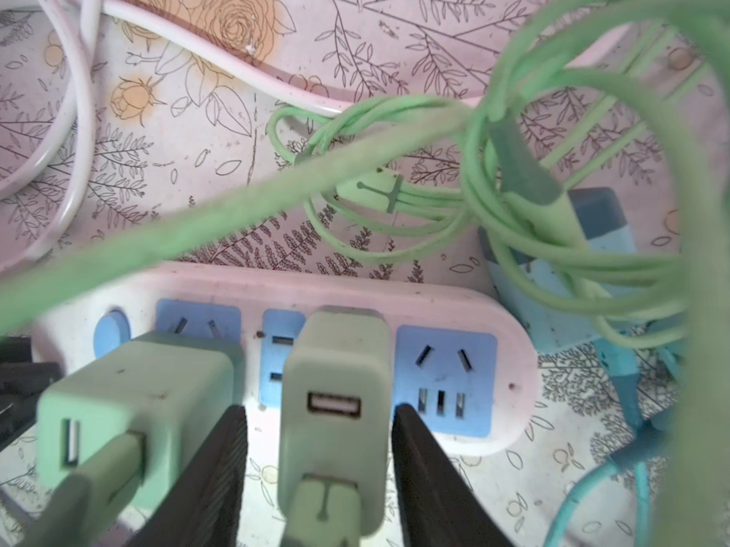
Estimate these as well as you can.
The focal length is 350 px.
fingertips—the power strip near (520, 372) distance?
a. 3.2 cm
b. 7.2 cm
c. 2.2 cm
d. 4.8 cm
b
